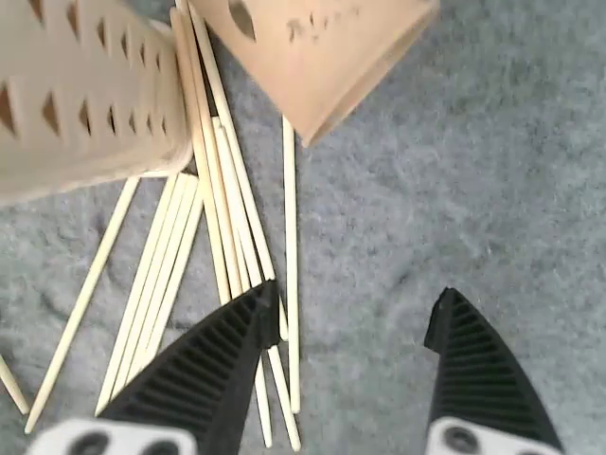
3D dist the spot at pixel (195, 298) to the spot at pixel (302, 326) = 6.3cm.
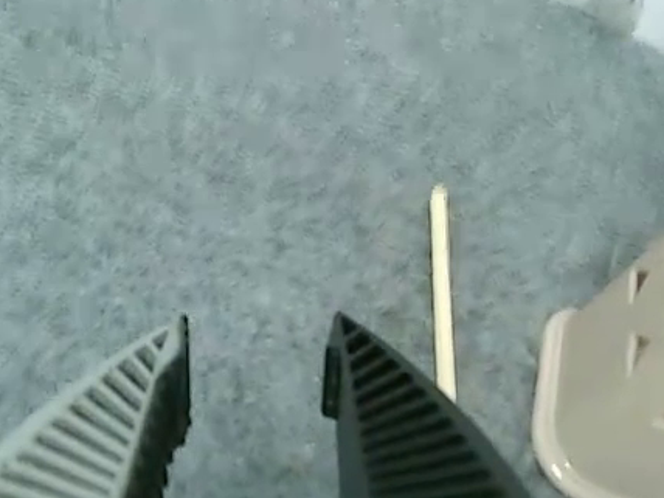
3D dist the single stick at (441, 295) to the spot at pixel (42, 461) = 18.2cm.
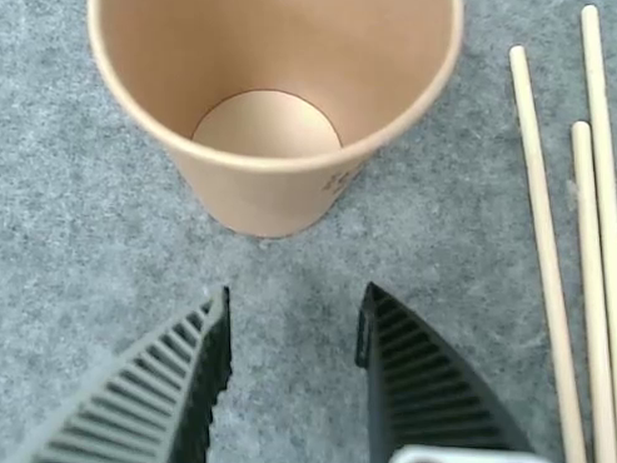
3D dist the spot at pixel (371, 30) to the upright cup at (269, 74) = 5.2cm.
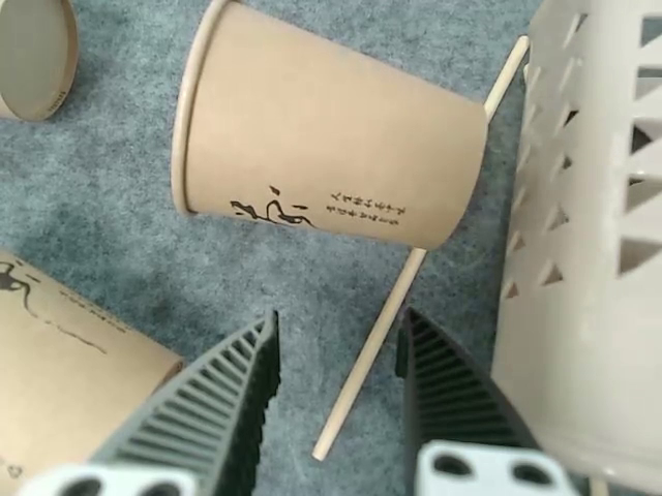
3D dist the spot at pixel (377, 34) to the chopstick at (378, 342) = 13.7cm.
